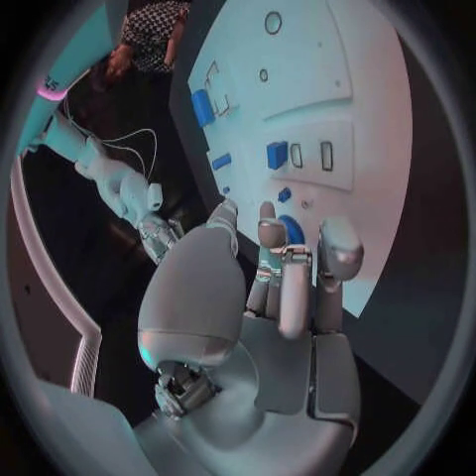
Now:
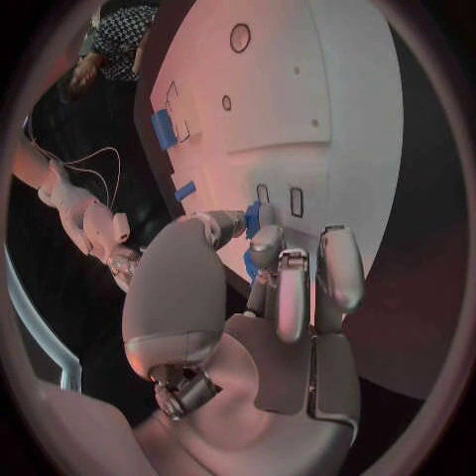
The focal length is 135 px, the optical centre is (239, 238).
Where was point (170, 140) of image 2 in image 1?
[208, 116]
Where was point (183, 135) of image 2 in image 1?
[222, 108]
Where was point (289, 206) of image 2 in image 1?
[320, 161]
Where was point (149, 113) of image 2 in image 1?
[186, 95]
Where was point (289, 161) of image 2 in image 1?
[318, 119]
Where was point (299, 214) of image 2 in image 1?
[330, 168]
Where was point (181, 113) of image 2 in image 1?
[221, 87]
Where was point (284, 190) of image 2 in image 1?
[315, 146]
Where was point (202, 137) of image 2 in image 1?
[240, 108]
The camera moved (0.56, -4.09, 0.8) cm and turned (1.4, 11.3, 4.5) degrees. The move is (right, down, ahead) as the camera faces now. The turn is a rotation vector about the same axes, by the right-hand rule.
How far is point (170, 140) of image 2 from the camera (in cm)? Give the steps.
Match in image 1: (208, 116)
Lens distortion: too large to triangulate
Estimated depth ≈ 19.4 cm
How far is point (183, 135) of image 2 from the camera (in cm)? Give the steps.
Match in image 1: (222, 108)
Lens distortion: too large to triangulate
Estimated depth ≈ 15.6 cm
